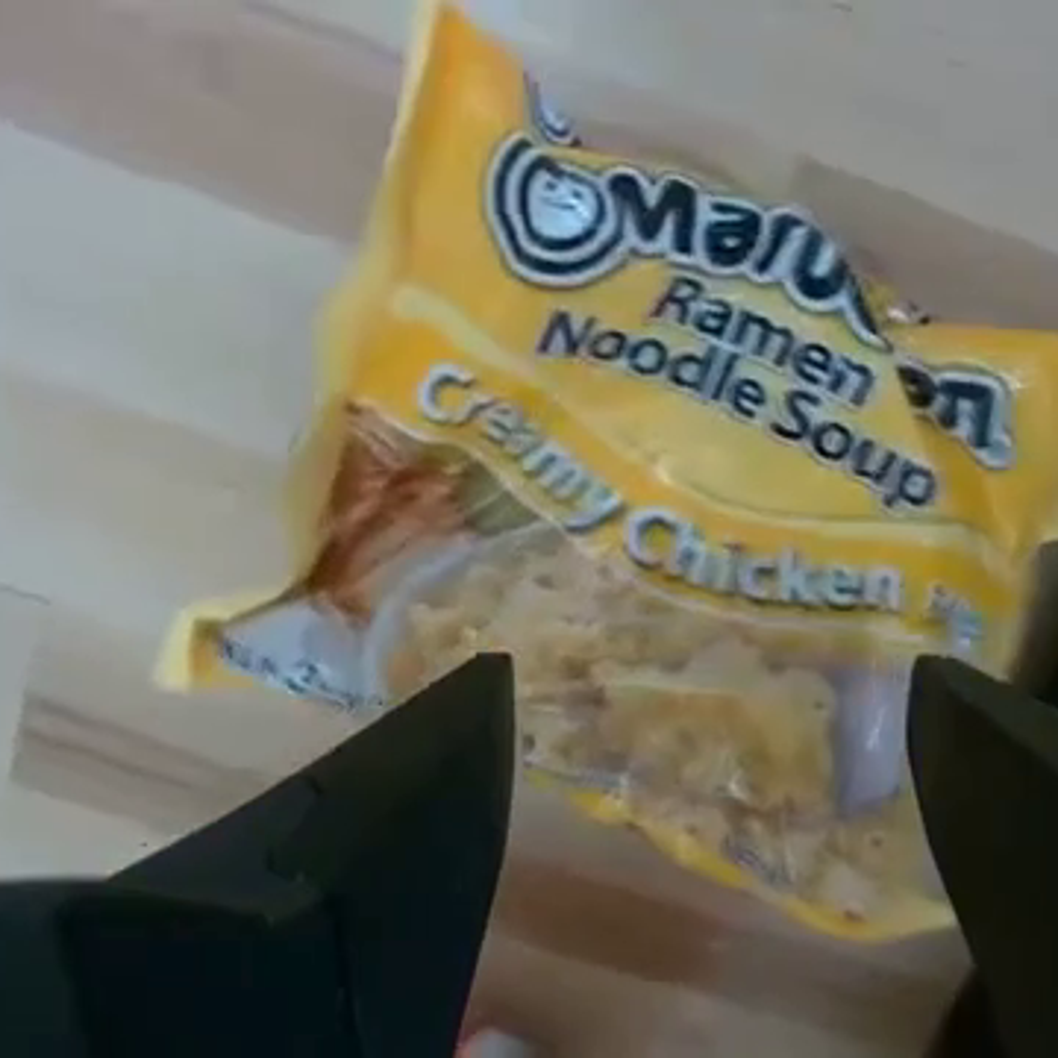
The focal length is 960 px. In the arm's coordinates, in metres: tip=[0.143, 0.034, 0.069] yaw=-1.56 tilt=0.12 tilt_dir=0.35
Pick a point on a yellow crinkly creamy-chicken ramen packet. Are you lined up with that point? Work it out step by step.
Yellow crinkly creamy-chicken ramen packet: at (639, 486)
Going straight down, the gripper lands at: (715, 593)
Offset right in the image ~ -0.011 m
Offset up in the image ~ 0.016 m
Image right, in the arm's axes = (cos(yaw), sin(yaw)) = (cos(-1.56), sin(-1.56)) = (0.011, -1.000)
Image up, in the arm's axes = (-sin(yaw), cos(yaw)) = (1.000, 0.011)
Move = offset right * image right + offset up * image up = -0.011 * (0.011, -1.000) + 0.016 * (1.000, 0.011) = (0.016, 0.011) m
Target = tip + move = (0.143, 0.034) + (0.016, 0.011) = (0.159, 0.045) m
Distance to move = sqrt(0.016**2 + 0.011**2) = 0.019 m
Lined up (within 0.02 m)? 0.019 < 0.02, so yes
